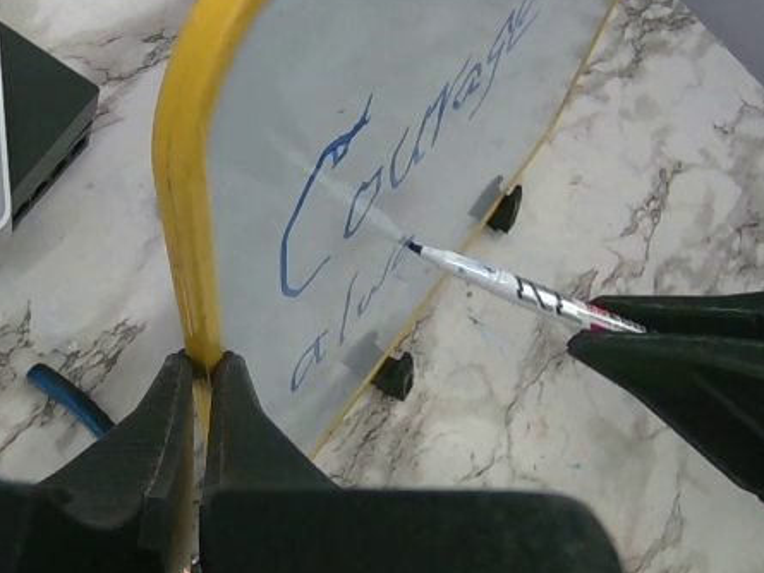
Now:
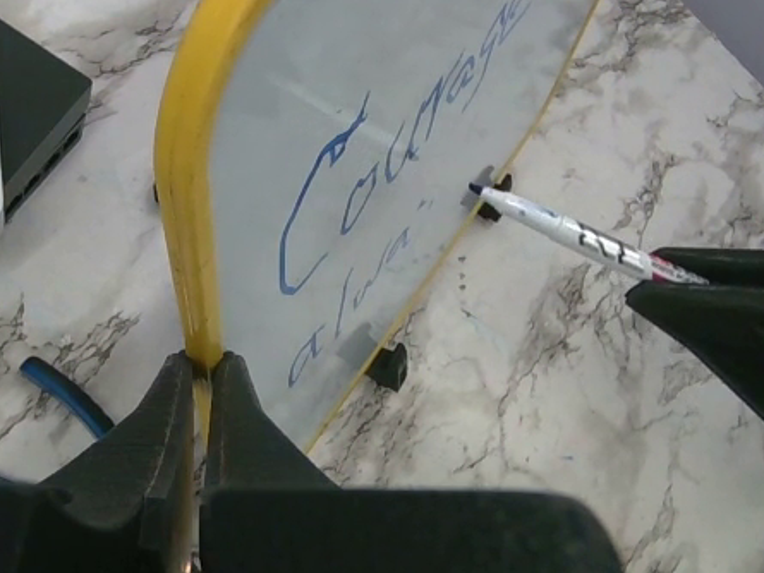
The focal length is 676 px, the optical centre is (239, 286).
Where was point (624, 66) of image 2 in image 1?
[630, 72]
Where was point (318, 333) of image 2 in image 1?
[322, 338]
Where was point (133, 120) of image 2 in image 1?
[139, 127]
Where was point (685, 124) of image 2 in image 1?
[692, 130]
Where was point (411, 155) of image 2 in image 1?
[416, 160]
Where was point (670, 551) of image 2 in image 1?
[679, 560]
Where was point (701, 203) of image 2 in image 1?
[708, 210]
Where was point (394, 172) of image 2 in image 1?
[398, 177]
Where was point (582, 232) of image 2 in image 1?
moved
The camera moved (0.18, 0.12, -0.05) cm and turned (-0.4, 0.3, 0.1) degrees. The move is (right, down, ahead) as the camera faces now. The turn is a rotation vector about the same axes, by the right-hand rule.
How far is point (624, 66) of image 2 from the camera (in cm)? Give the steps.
Match in image 1: (630, 72)
Lens distortion: small
Corrected for the turn = (630, 72) rotated by (0.4, -0.3, -0.1) degrees = (626, 67)
Parallax in x = 626 − 624 = 2 px, too small to triangulate
Estimated depth ≈ 52.5 cm
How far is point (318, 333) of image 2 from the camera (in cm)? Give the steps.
Match in image 1: (322, 338)
Lens distortion: small
Corrected for the turn = (322, 338) rotated by (0.4, -0.3, -0.1) degrees = (318, 333)
Parallax in x = 318 − 318 = 0 px, too small to triangulate
Estimated depth ≈ 21.9 cm
